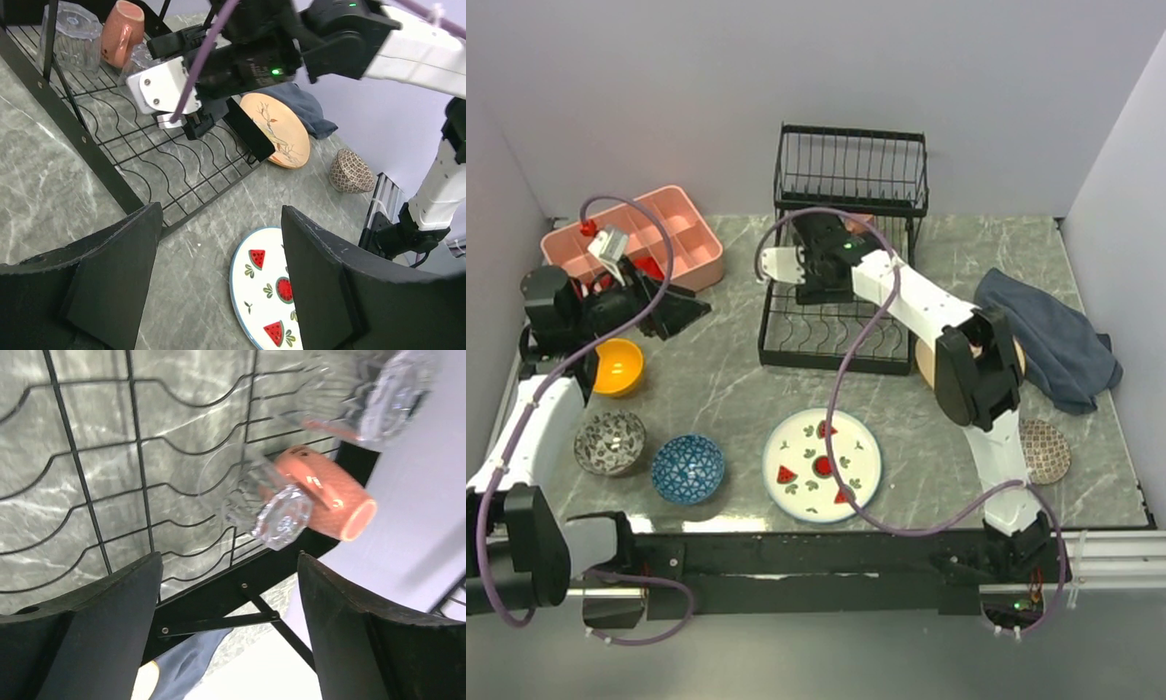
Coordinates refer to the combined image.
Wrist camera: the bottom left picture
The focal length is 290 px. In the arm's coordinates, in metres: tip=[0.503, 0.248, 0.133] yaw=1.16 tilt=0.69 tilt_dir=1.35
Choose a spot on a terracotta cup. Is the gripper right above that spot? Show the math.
Terracotta cup: pixel (329, 494)
Spot straight below the gripper: (138, 467)
Gap right in the image ≈ 0.117 m
Gap up in the image ≈ -0.028 m
Image right, in the arm's axes = (cos(yaw), sin(yaw)) = (cos(1.16), sin(1.16)) = (0.399, 0.917)
Image up, in the arm's axes = (-sin(yaw), cos(yaw)) = (-0.917, 0.399)
Move = gap right · image right + gap up · image up = 0.117 · (0.399, 0.917) + (-0.028) · (-0.917, 0.399) = (0.072, 0.096) m
Goal = tip + move = (0.503, 0.248) + (0.072, 0.096) = (0.575, 0.344) m
Length of the move = √(0.072² + 0.096²) = 0.120 m
Lined up (within 0.02 m)? 0.120 ≥ 0.02, so no
